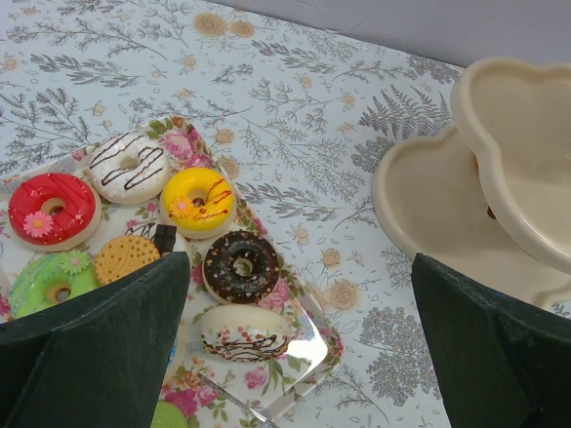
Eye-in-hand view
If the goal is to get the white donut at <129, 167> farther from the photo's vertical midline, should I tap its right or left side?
right
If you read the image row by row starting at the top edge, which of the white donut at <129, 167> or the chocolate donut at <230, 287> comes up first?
the white donut
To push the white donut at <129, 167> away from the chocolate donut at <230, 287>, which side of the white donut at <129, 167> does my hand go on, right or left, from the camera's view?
right
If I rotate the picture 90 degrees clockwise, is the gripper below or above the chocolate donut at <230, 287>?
below
